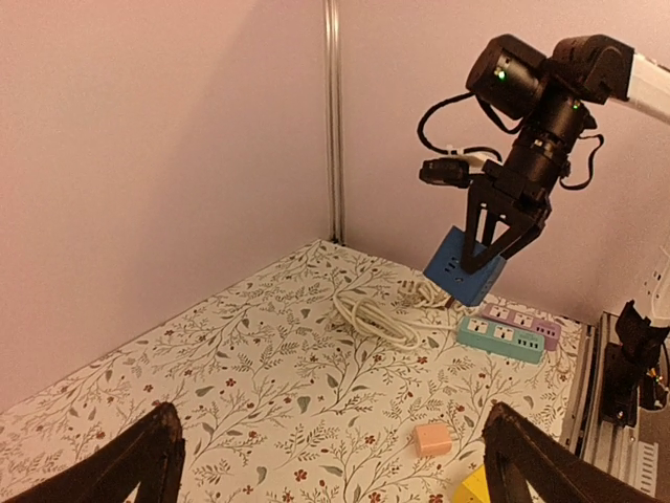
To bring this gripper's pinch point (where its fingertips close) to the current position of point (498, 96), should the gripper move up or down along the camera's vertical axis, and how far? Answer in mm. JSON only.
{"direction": "up", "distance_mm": 190}

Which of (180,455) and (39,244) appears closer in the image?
(180,455)

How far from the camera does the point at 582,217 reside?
0.600 meters

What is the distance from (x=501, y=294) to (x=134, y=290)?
79.3 cm

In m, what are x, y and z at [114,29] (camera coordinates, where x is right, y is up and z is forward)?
(-0.347, 0.345, 0.426)

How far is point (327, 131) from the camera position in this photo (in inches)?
35.42

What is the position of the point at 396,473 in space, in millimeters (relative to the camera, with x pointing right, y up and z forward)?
(80, -283, 379)

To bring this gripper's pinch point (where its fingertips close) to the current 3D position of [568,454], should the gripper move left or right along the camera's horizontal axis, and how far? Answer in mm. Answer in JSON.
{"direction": "right", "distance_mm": 55}

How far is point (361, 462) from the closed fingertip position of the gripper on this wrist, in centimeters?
38.0

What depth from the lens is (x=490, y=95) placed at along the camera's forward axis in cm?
28.9

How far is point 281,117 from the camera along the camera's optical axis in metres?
0.768

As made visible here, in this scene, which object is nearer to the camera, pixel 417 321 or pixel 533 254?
pixel 417 321

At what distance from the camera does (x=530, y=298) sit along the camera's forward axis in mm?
736

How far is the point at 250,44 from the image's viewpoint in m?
0.641

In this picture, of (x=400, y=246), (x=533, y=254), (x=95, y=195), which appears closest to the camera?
(x=95, y=195)

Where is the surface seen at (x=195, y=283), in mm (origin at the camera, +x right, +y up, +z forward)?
(-283, -78, 702)

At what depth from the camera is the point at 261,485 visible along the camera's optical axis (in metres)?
0.367

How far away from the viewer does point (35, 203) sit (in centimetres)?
41.1

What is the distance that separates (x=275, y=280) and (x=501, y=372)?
51.5 centimetres

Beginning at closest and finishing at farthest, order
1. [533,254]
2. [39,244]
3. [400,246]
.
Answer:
[39,244]
[533,254]
[400,246]

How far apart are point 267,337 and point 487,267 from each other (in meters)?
0.433

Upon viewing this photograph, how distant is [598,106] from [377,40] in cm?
50.9

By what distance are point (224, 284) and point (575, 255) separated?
0.767 meters

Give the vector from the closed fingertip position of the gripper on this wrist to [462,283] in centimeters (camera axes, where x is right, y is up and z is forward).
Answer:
(12.4, 1.7, 23.2)

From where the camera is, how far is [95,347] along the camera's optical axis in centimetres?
54.4

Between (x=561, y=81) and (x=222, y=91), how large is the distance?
1.903ft

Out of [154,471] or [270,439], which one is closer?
[154,471]
